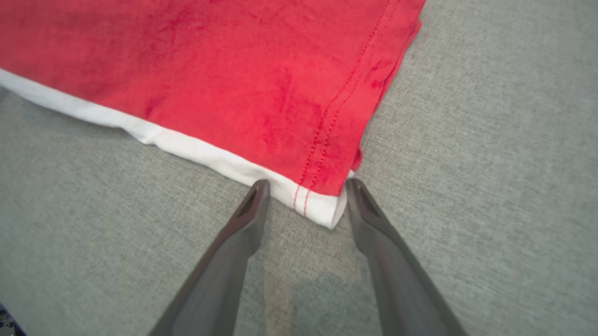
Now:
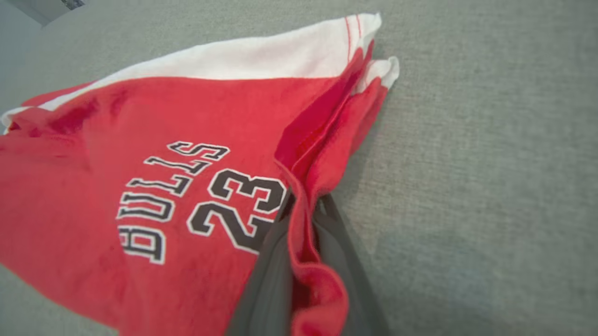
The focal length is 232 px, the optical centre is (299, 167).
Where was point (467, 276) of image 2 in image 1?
[529, 49]
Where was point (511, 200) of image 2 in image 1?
[552, 25]
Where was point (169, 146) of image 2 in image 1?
out of view
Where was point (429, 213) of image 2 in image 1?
[505, 19]
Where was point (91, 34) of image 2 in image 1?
out of view
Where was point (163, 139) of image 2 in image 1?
out of view
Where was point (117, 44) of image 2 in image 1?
out of view
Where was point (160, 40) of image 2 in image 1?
out of view
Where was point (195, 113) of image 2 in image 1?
out of view
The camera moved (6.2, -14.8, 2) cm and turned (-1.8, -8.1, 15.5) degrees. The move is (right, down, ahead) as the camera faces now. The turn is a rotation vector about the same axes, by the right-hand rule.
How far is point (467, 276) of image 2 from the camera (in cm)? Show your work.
In image 1: (529, 49)
Lens distortion: too large to triangulate
Estimated depth ≈ 8.5 cm
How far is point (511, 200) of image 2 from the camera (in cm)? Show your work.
In image 1: (552, 25)
Lens distortion: too large to triangulate
Estimated depth ≈ 8.9 cm
